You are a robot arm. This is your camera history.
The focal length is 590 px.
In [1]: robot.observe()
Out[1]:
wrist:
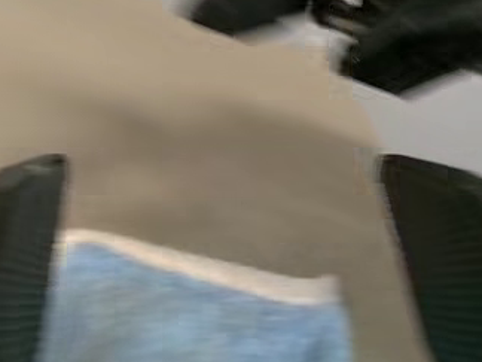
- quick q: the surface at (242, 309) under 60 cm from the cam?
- Yes
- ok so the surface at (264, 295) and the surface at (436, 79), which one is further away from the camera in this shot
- The surface at (264, 295)
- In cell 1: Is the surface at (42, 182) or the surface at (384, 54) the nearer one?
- The surface at (42, 182)
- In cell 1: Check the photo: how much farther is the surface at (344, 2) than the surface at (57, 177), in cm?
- About 13.6 cm
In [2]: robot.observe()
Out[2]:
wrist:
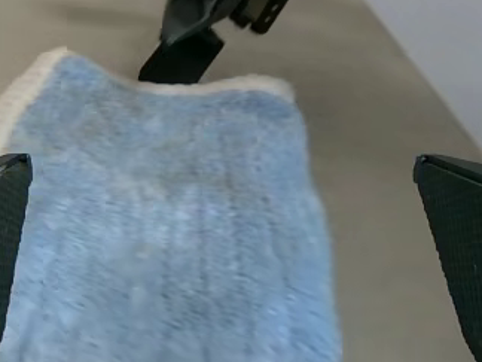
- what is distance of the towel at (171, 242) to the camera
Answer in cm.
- About 19.7 cm
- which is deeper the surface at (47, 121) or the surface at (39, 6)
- The surface at (39, 6)
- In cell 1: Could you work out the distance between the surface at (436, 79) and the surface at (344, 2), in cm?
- About 4.6 cm
